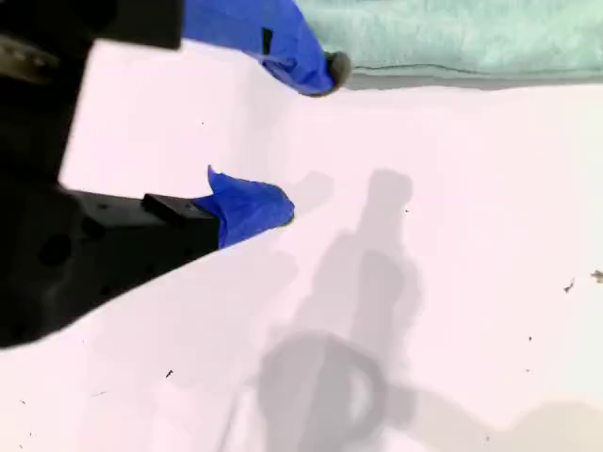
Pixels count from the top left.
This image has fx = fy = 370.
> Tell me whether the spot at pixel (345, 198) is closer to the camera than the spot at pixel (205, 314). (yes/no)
yes
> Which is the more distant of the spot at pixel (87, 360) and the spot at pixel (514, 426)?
spot at pixel (87, 360)
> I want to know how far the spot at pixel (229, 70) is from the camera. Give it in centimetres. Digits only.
17.3
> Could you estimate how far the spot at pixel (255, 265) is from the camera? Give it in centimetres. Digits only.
16.2
